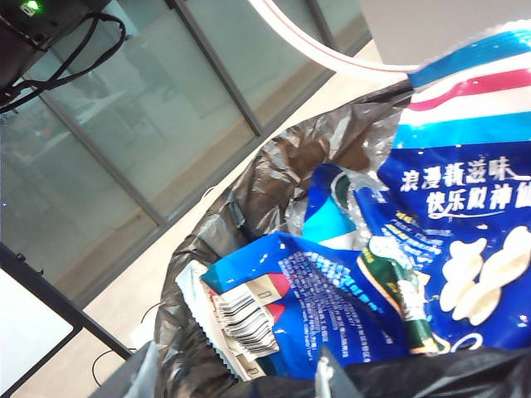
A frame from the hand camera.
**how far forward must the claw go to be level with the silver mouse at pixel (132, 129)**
I don't see the silver mouse anywhere in the frame.

